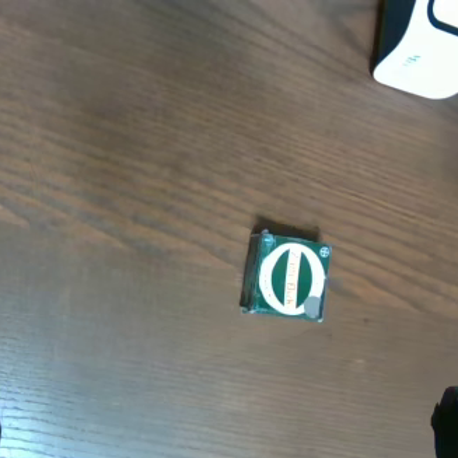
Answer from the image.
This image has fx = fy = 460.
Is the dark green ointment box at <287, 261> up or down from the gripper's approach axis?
It's down in the gripper's frame.
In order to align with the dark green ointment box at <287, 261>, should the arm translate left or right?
Confirmed: right.
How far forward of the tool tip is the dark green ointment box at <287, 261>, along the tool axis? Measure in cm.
25.0 cm.
